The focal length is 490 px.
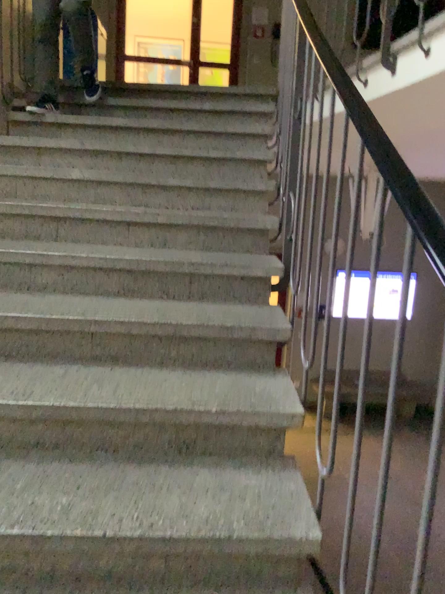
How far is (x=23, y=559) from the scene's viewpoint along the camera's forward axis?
1.09m

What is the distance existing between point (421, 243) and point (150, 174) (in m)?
1.99

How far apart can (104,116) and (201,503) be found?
2532 mm

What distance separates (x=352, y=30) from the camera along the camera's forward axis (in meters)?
2.74

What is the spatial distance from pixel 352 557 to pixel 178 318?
98 centimetres

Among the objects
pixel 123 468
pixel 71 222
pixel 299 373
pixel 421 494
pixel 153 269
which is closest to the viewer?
pixel 421 494

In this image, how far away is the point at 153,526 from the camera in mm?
1078

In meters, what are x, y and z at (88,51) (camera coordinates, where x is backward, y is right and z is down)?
(-2.94, -0.80, -1.43)

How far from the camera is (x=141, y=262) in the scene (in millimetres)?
1856

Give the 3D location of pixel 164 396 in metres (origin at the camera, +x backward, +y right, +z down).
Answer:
(-1.43, -0.17, 0.31)

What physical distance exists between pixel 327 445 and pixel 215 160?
1895 mm

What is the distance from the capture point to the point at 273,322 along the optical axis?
1751 millimetres

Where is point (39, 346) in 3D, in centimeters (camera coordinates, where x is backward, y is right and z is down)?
(-163, -60, 18)

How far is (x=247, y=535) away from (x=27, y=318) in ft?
3.28

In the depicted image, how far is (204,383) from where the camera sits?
4.97 ft

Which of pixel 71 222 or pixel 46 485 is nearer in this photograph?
pixel 46 485

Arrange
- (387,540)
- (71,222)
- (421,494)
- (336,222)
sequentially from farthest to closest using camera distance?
(71,222) → (336,222) → (387,540) → (421,494)

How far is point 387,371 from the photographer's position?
2.81 ft

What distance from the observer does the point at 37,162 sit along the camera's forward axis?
261 centimetres

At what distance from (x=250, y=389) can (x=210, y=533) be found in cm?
49

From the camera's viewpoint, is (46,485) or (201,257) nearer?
(46,485)

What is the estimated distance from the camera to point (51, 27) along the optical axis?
288 centimetres

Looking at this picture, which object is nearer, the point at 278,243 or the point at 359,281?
the point at 359,281
